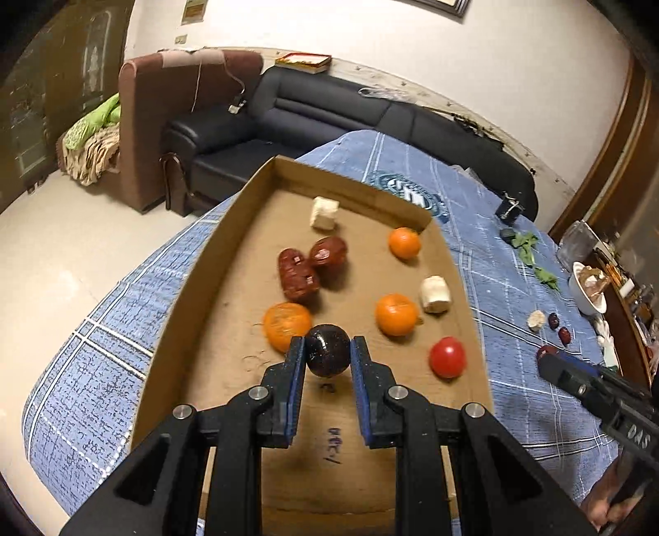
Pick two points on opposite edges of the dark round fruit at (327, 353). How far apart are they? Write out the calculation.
Physical size ≈ 2.7 cm
Endpoints: (326, 324), (328, 378)
Size in the image = sqrt((328 - 326)^2 + (378 - 324)^2) = 54 px
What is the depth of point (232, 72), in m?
1.057
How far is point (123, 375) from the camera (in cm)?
10.8
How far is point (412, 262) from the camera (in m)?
0.267
